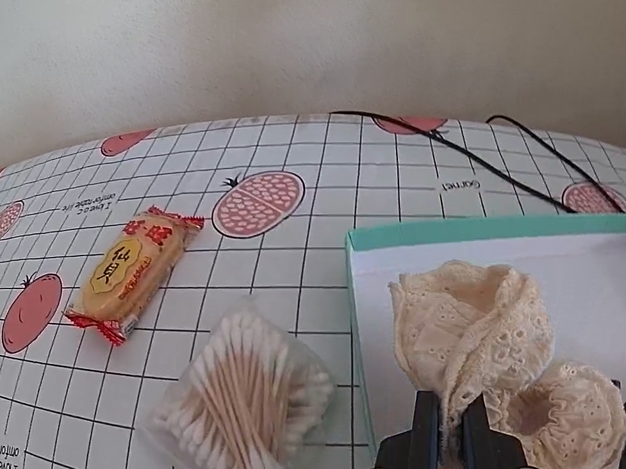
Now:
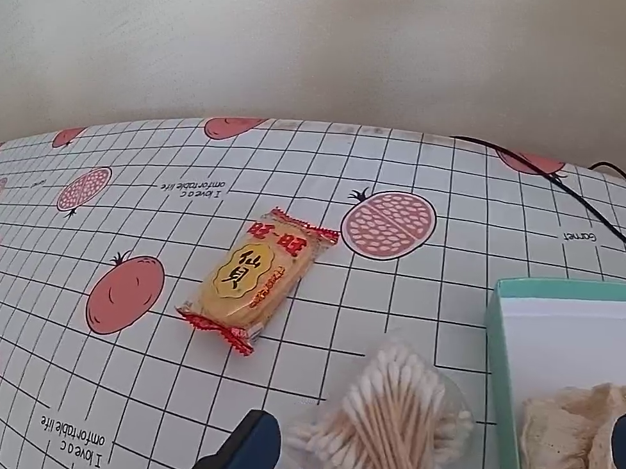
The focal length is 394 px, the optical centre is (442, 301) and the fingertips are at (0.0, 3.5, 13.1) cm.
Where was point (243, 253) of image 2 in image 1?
[116, 250]
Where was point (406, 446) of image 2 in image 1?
[252, 414]
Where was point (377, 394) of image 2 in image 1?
[219, 361]
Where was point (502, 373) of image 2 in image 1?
[356, 329]
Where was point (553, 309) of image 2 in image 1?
[421, 258]
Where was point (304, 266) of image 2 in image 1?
[173, 255]
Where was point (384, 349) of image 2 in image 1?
[228, 316]
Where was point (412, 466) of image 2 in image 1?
[259, 433]
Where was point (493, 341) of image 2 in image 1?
[351, 299]
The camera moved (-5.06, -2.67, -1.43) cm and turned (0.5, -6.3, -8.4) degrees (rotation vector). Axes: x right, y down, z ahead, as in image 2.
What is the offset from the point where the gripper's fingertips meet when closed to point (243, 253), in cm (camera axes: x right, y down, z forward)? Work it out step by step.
Match in image 1: (116, 250)
Lens distortion: too large to triangulate
Depth by eye ≈ 20.4 cm
Right of the camera ≈ -11.4 cm
Down from the camera ≈ -2.7 cm
From the fingertips = (right, down, depth) - fingertips = (-11.4, -2.7, 20.4) - (0.0, 3.5, 13.1) = (-11.4, -6.2, 7.3) cm
Is that point where the fingertips would close? no
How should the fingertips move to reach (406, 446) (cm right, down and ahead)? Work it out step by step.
Match in image 1: (252, 414)
Lens distortion: too large to triangulate
Depth by eye ≈ 16.3 cm
Right of the camera ≈ -1.6 cm
Down from the camera ≈ 6.3 cm
From the fingertips = (right, down, depth) - fingertips = (-1.6, 6.3, 16.3) - (0.0, 3.5, 13.1) = (-1.6, 2.8, 3.2) cm
Is that point where the fingertips would close? no
